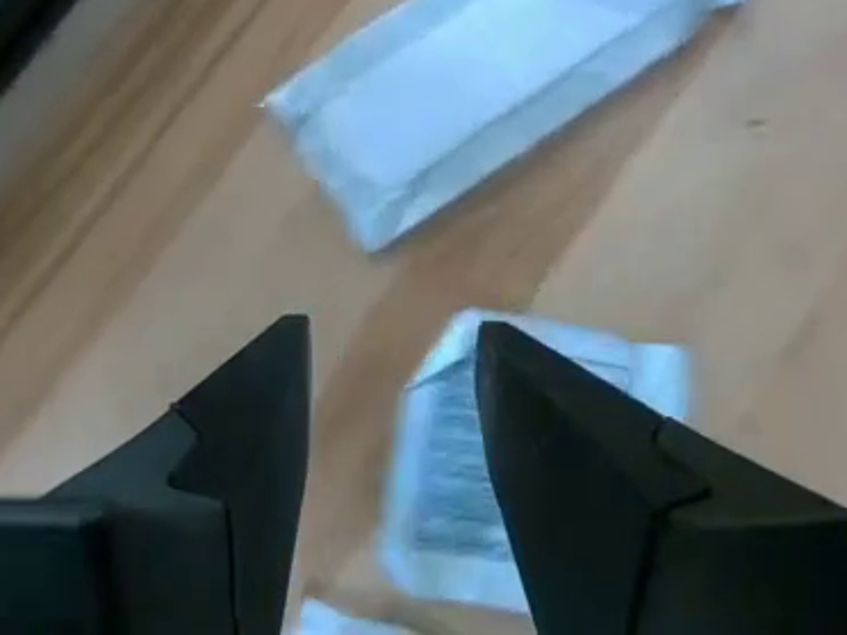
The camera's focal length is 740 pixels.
Which is closer to the manipulator's fingertips, the small printed packet at pixel column 451, row 479 or the long white wrapper at pixel column 520, row 44? Answer: the small printed packet
